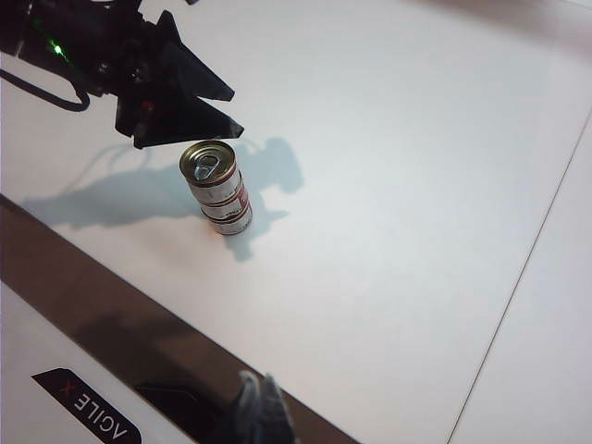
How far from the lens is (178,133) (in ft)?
1.047

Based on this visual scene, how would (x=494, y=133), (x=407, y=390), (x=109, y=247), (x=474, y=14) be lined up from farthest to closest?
(x=474, y=14)
(x=494, y=133)
(x=109, y=247)
(x=407, y=390)

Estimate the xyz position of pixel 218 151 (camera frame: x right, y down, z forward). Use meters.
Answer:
(-0.081, -0.069, 0.415)

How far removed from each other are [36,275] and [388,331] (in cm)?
39.7

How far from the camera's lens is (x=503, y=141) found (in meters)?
0.533

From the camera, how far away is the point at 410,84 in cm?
58.6

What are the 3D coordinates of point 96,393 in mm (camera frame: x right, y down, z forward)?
(-201, 170, 415)

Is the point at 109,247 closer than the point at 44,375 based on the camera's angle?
No

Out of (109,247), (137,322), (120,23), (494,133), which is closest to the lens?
(120,23)

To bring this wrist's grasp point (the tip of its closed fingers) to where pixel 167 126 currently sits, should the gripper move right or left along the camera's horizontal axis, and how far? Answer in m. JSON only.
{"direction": "left", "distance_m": 0.091}

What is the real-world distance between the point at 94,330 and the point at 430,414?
348 millimetres

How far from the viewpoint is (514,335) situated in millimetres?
421

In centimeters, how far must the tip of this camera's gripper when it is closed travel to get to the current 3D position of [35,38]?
29.0

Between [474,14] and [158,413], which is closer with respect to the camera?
[158,413]

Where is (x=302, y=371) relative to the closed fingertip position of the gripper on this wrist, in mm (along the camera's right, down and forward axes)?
(11, 111, 320)

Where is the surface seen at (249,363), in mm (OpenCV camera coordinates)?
(-52, 143, 422)

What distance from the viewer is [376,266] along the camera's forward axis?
1.517 ft

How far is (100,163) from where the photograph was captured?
0.550 meters

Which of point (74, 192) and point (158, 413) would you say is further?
point (74, 192)

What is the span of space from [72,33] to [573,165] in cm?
53.6

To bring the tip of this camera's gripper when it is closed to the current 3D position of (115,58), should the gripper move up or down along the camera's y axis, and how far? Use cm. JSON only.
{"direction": "up", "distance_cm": 15.1}

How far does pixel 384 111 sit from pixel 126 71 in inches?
14.00

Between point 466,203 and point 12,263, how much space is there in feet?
1.748

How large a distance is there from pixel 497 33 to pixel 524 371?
0.480 m

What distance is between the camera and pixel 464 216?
0.486 m

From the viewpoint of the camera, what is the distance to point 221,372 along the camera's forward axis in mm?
422

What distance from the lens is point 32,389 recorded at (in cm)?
42.0
